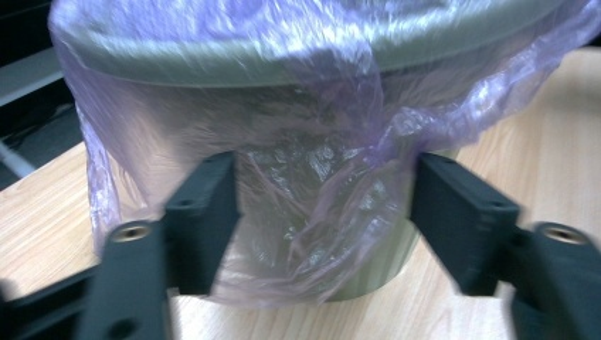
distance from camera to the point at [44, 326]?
approx. 0.061 m
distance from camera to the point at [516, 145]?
approx. 0.323 m
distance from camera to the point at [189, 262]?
approx. 0.076 m
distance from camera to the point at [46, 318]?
approx. 0.063 m
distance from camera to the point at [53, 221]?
approx. 0.313 m
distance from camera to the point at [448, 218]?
approx. 0.082 m
